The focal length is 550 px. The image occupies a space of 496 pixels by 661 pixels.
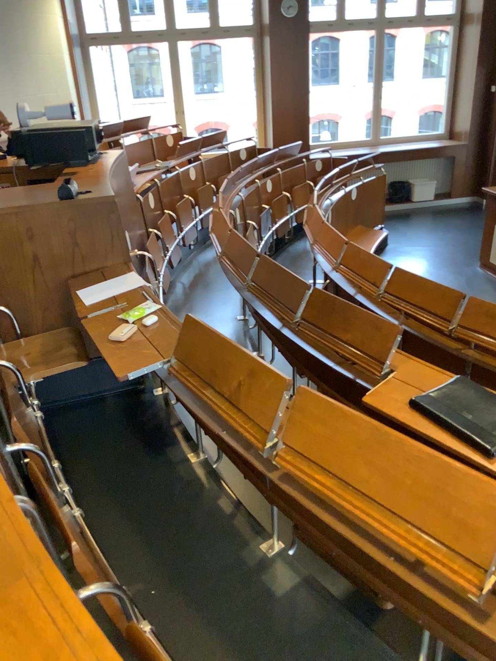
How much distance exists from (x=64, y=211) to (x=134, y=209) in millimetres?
1669

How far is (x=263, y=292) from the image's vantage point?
9.82 feet

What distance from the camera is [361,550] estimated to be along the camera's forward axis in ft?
4.56

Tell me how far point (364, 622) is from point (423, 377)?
879 mm

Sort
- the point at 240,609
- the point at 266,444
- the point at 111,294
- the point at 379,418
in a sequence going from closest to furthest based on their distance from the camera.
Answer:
the point at 266,444 < the point at 240,609 < the point at 379,418 < the point at 111,294

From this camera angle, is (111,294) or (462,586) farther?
(111,294)

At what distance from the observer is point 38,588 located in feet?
2.60

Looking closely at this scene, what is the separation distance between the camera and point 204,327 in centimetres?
182

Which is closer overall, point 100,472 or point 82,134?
point 100,472

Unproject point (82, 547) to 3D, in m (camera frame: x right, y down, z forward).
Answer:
(-0.41, 0.56, 1.37)

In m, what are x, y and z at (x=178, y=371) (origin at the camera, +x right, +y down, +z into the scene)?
(-0.24, 0.17, 1.92)

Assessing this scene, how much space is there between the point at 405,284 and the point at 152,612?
2.16 m

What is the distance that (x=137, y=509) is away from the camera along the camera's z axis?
2320 millimetres

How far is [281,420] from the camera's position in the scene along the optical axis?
4.82 ft

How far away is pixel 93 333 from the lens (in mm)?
2207

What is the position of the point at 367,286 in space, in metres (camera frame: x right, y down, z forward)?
(0.77, -0.24, 3.53)

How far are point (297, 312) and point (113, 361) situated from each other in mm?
982

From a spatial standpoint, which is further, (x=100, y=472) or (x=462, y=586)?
(x=100, y=472)

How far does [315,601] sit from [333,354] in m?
1.01

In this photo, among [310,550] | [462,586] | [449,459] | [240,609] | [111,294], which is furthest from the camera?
[111,294]

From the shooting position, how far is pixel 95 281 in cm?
278

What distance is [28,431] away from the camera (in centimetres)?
181

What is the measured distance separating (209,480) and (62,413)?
1.03 m
